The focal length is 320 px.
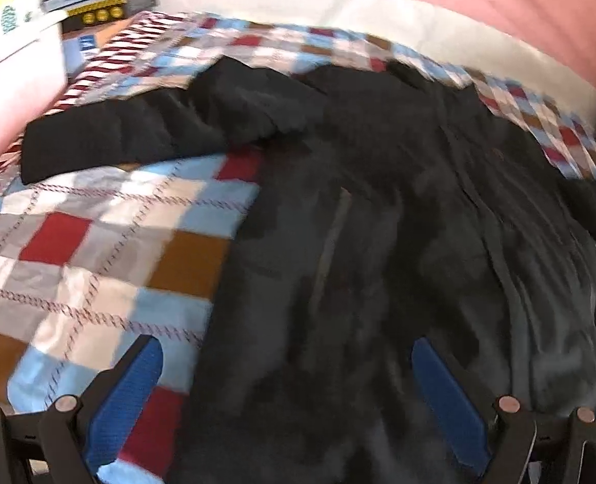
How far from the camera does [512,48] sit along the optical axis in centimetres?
63.2

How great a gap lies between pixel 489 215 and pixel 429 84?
12.07 inches

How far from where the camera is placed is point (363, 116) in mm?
399

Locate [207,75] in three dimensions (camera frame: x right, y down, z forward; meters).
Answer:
(-0.118, -0.222, 0.365)

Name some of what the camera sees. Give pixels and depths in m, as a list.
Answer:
- coat (392, 253): 0.258 m

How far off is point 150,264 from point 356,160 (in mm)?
231

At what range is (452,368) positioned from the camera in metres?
0.085

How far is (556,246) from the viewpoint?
0.293 metres

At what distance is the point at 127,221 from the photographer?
10.74 inches

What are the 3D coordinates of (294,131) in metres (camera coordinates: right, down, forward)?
(-0.004, -0.128, 0.350)

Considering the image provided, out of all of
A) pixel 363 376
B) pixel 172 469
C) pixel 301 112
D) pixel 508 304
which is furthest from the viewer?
pixel 301 112

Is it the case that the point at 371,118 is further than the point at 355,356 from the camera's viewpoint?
Yes

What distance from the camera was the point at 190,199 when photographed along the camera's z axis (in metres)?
0.303

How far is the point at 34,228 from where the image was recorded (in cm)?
24.7

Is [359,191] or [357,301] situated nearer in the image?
[357,301]

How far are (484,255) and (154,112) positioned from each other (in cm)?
41.2

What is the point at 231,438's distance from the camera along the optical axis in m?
0.146

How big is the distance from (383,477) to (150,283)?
0.719 ft
